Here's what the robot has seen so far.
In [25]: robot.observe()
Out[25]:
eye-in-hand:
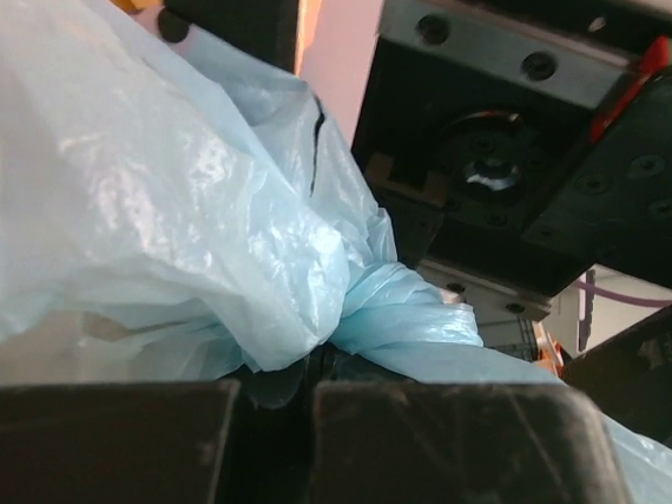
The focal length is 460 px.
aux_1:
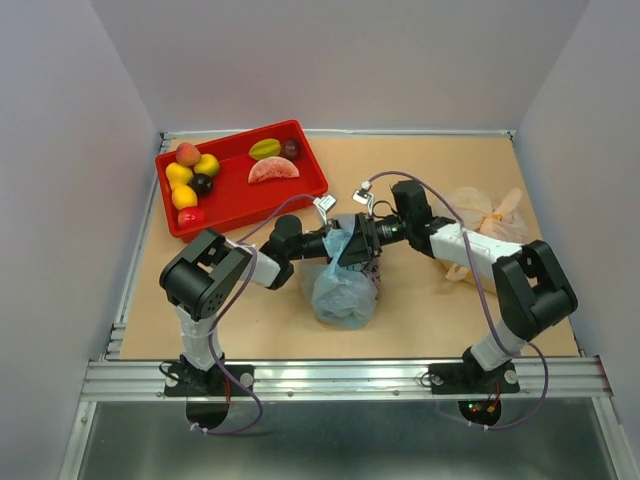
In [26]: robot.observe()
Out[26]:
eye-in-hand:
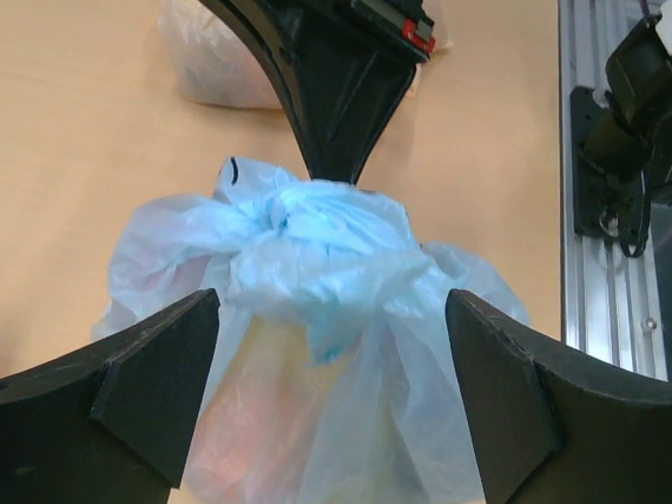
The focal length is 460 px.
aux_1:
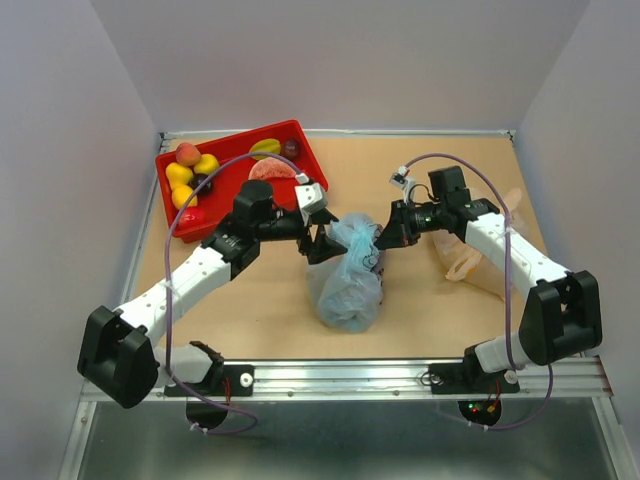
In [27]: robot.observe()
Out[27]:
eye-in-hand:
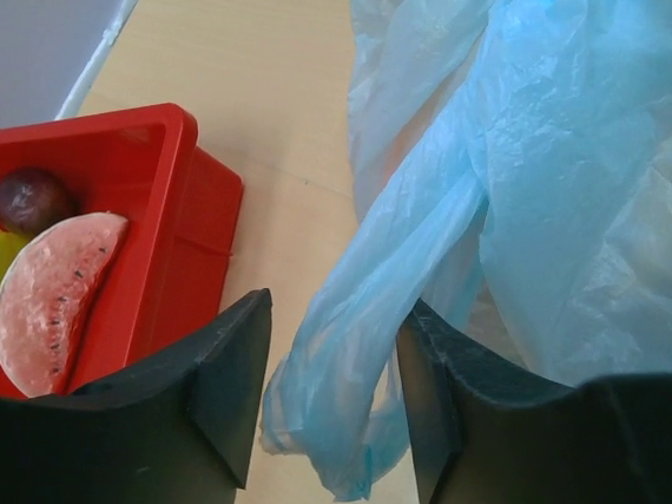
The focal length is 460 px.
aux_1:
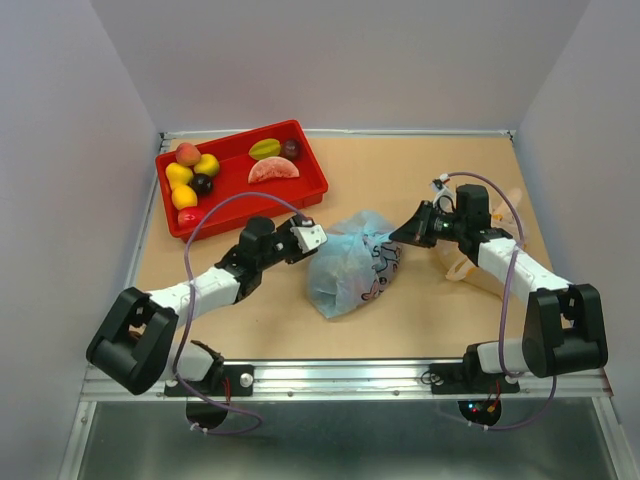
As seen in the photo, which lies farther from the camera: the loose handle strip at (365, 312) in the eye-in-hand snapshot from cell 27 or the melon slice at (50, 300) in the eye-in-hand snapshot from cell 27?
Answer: melon slice
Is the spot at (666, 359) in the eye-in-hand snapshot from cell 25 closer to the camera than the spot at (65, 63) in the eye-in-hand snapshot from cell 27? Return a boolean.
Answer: true
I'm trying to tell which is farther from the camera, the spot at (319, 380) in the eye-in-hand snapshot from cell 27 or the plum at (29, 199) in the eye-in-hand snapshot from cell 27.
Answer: plum at (29, 199) in the eye-in-hand snapshot from cell 27
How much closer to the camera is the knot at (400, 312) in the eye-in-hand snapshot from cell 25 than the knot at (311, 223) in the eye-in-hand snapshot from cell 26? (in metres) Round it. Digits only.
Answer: 0.10
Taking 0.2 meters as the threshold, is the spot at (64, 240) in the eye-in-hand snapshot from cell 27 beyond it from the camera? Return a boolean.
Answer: true
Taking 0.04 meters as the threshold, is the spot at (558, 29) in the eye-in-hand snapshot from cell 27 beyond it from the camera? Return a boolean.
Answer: true
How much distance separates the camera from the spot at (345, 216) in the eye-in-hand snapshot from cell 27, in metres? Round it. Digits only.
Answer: 0.29
